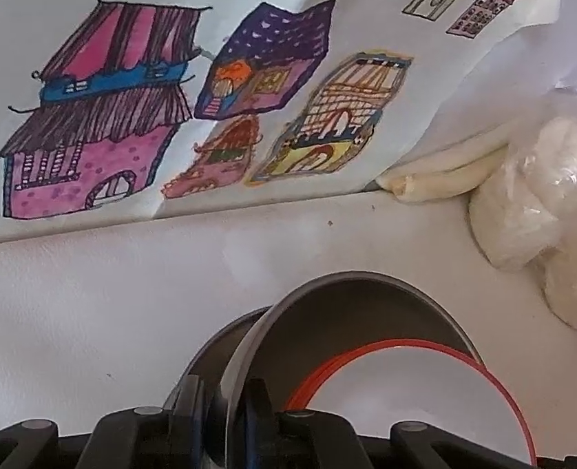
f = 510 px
Q: From the camera, how far is the point at (213, 88)?
A: 20.8 centimetres
Q: Quick sanity check: the point at (286, 164) more than 50 centimetres out from the camera? Answer yes or no.
A: no
Q: Find the depth of the point at (157, 94).
A: 19.4 centimetres
Q: what is distance of the point at (490, 308) to the camera
A: 39.8 centimetres
Q: Along the viewing direction, how far away is the point at (117, 370)?
A: 20.1 centimetres
Q: Camera-to-point at (137, 445) range?
A: 8.7 centimetres
